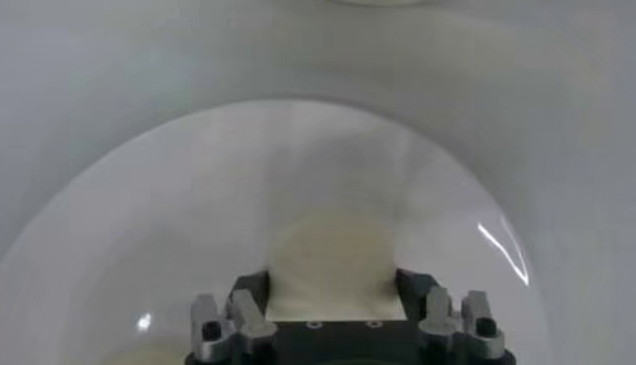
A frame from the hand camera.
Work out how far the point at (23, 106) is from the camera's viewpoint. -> 20.6 cm
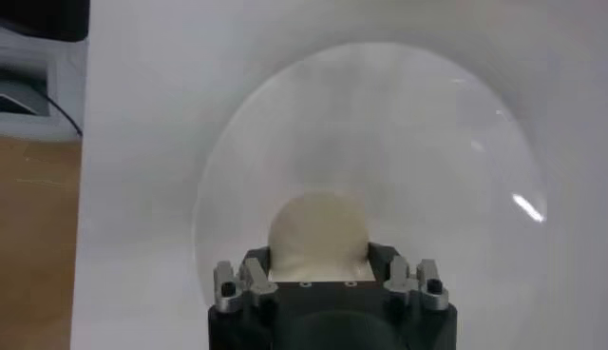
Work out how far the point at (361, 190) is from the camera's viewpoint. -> 28.0 cm
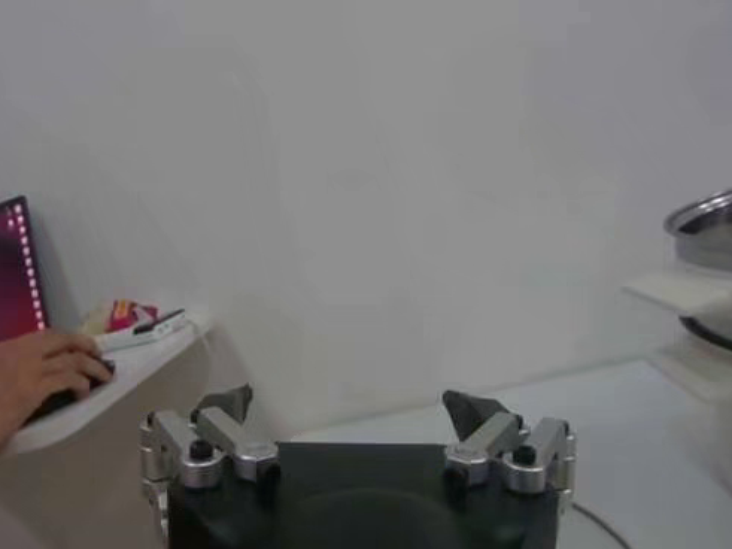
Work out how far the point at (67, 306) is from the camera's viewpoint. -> 71.2 cm
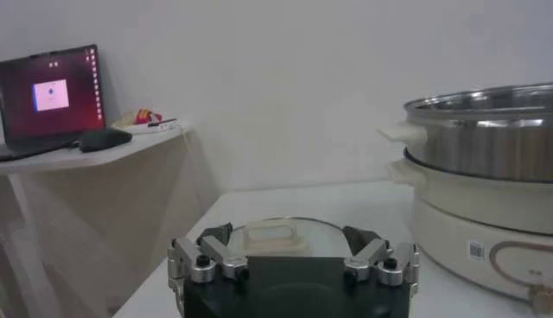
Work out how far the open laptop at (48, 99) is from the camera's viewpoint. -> 79.2 cm
